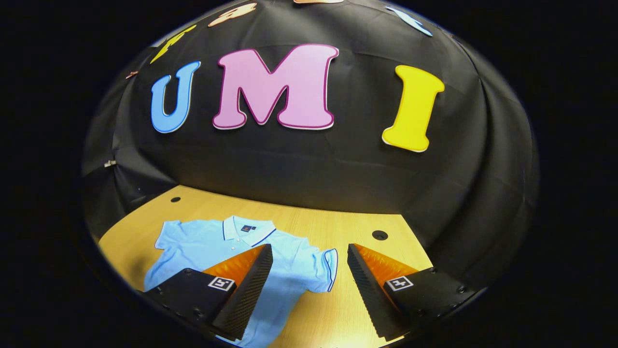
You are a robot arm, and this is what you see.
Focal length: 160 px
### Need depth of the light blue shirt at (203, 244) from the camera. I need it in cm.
32.0 centimeters

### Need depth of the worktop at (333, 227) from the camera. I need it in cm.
46.0 centimeters

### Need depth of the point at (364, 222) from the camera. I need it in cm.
48.4 centimeters

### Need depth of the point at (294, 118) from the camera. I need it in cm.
37.4 centimeters

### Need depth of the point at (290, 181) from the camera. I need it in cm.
49.6 centimeters

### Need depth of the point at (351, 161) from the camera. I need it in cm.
43.1 centimeters

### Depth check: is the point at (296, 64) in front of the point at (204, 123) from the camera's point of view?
Yep

